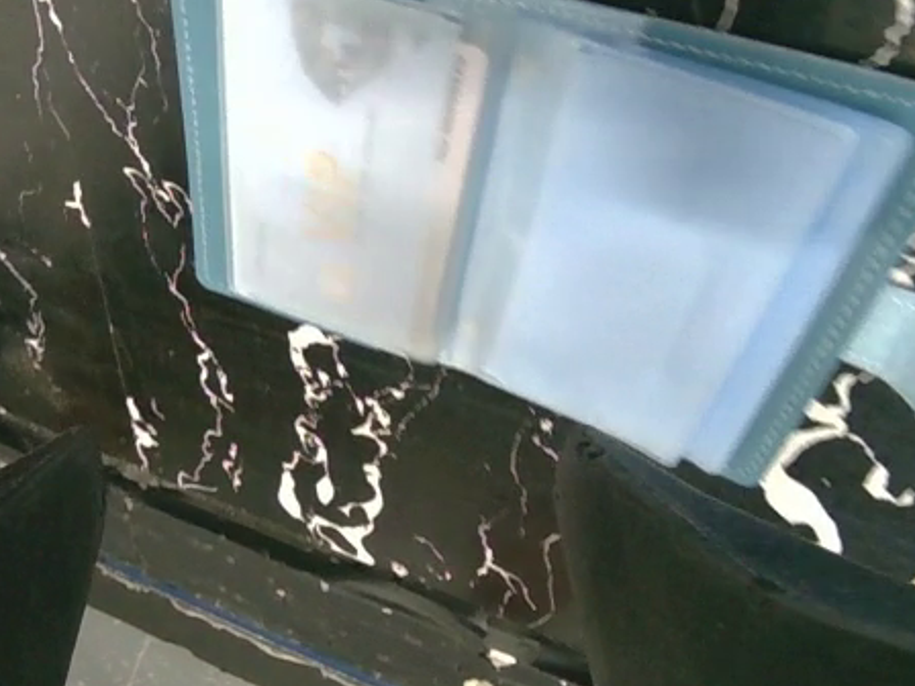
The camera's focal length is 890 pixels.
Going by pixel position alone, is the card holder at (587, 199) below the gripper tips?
no
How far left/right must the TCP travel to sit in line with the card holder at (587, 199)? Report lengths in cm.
5.4 right
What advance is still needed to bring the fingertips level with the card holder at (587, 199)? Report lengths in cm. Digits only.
5.7
